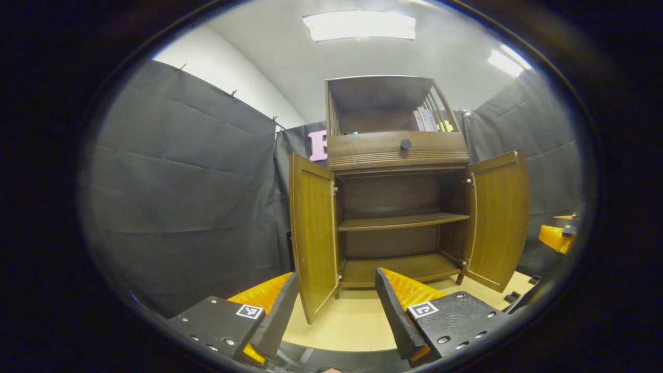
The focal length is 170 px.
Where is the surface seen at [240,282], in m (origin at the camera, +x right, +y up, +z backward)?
(-0.668, -0.774, -0.906)

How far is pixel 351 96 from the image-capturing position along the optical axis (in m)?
0.89

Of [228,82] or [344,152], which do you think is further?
[228,82]

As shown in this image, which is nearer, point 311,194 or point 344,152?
point 311,194

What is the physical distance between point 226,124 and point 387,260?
1.66 meters

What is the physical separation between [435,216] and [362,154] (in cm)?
47.7

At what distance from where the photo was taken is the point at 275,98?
199.5cm

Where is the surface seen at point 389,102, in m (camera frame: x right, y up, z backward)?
(0.396, 0.665, -0.923)

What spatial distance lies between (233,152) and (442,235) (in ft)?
5.40

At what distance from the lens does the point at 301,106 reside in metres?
2.55

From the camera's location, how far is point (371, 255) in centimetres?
90.3

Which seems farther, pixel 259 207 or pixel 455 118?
pixel 259 207

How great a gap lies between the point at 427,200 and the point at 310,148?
1.33 meters

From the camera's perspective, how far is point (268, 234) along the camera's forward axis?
4.421ft

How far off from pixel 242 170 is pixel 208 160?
0.34 meters

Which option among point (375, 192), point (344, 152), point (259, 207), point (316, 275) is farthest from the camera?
point (259, 207)

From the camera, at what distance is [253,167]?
138.0 centimetres

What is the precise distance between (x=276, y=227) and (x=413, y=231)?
116.6 cm

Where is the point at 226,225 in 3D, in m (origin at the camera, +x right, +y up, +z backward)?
(-0.738, -0.283, -0.985)

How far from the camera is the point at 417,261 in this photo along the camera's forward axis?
74.2 centimetres

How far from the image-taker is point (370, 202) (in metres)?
0.93

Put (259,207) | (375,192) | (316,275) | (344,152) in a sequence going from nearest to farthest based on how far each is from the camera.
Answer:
(316,275) < (344,152) < (375,192) < (259,207)

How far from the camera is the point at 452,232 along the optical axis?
0.66 meters
